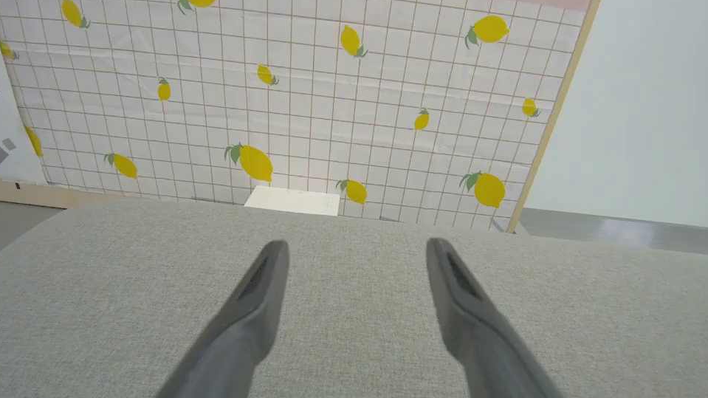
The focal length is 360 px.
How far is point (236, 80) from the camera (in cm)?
80.0
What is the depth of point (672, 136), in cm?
97.9
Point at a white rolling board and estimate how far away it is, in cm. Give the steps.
Location: (290, 200)
Edges: (250, 195), (338, 206)
Apparent span = √((338 − 250)² + (206 − 195)²) = 89 px
Actual span ≈ 22.0 cm
Distance = focal length × actual span / apparent span = 360 × 22.0 / 89 = 89.0 cm
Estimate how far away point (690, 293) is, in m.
0.342
